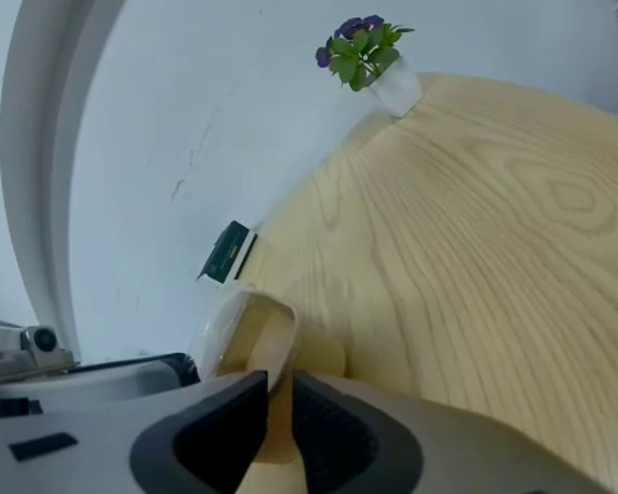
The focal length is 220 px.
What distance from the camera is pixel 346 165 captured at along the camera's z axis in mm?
356

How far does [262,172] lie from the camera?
50.9 cm

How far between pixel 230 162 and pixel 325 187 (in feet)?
0.853

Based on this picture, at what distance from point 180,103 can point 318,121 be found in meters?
0.306

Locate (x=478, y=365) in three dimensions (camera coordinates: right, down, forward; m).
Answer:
(0.087, 0.057, 0.091)

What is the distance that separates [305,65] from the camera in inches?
15.10

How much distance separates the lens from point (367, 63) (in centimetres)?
23.3

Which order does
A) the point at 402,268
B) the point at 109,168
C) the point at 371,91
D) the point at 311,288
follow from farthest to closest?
the point at 109,168
the point at 371,91
the point at 311,288
the point at 402,268

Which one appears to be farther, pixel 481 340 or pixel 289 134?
pixel 289 134

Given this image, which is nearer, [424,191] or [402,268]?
[402,268]

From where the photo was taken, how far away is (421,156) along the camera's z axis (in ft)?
0.715

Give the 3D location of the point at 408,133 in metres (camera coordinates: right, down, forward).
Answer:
(0.127, -0.145, 0.262)

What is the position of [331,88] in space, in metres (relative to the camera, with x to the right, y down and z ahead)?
(0.053, -0.324, 0.412)

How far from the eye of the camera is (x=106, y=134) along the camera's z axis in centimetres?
40.4

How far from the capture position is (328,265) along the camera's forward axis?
0.243 metres

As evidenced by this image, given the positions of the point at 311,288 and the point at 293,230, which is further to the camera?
the point at 293,230

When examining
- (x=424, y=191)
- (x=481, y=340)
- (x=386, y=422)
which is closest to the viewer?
(x=386, y=422)

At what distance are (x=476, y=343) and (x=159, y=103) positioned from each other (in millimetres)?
634

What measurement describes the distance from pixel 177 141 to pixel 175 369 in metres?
0.540

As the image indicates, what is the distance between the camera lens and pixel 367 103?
430mm

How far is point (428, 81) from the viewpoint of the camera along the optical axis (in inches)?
11.30

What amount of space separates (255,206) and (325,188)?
251 mm

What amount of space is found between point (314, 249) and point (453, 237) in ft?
0.567
